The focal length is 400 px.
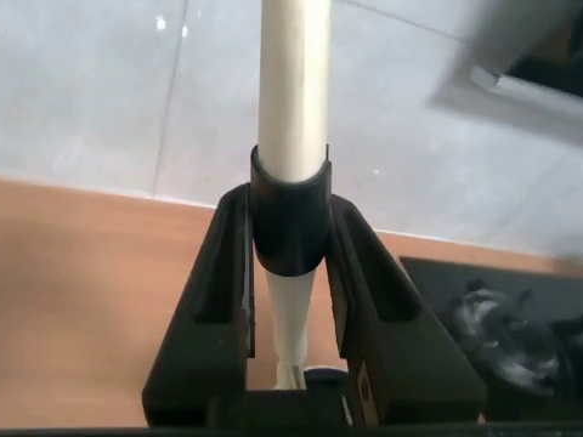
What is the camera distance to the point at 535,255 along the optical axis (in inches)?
42.45

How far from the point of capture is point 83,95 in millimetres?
544

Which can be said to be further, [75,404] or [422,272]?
[422,272]

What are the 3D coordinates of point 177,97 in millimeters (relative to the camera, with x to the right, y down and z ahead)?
(-172, -182, 579)

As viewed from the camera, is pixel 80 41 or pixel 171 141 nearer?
pixel 80 41

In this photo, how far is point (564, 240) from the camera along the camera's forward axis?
42.32 inches

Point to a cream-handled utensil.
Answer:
(295, 85)

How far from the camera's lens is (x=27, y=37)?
18.76 inches

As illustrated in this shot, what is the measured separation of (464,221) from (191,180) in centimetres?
62.8

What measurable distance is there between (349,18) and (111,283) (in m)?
0.491

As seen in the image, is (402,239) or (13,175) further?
(402,239)

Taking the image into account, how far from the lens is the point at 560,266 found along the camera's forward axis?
42.67 inches

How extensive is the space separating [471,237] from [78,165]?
878 millimetres

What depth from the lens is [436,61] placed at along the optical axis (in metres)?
0.627

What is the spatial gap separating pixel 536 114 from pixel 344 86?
0.380 m

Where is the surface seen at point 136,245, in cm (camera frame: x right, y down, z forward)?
(-23.7, 4.2, 58.0)

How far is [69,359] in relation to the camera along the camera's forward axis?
0.425 metres

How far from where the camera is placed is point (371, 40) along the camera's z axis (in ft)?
1.909
